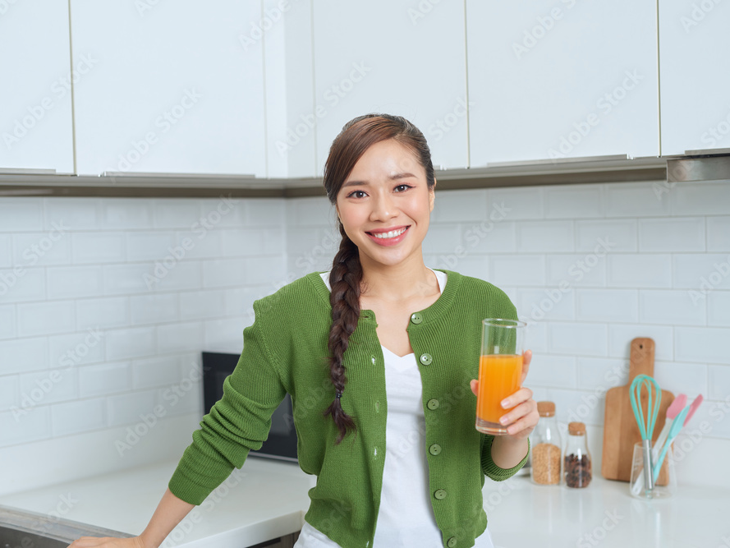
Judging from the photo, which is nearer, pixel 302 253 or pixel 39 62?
pixel 39 62

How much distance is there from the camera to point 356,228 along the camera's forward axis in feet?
4.49

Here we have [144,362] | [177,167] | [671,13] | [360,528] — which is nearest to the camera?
[360,528]

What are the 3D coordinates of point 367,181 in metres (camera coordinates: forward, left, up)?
(1.35, 0.00, 0.15)

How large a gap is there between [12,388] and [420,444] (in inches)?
46.9

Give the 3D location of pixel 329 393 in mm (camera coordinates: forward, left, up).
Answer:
(1409, 61, -208)

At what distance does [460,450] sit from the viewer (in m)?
1.40

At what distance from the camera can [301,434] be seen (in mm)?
1455

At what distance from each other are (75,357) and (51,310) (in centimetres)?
15

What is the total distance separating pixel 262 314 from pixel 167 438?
1.17 meters

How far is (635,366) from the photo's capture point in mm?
2076

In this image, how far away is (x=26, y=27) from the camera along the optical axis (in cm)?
169

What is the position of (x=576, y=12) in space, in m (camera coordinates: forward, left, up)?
(1.75, -0.46, 0.56)

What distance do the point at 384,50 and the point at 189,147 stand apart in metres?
0.55

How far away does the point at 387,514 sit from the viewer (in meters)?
1.38

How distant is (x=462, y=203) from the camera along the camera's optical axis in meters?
2.38

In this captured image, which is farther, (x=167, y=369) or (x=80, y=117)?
(x=167, y=369)

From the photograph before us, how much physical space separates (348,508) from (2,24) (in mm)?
1179

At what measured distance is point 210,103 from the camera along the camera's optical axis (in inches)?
81.9

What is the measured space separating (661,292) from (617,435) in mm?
385

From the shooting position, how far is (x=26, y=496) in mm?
2056

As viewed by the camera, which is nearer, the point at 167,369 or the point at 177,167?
the point at 177,167

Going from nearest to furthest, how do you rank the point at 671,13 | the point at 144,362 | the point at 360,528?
the point at 360,528 → the point at 671,13 → the point at 144,362
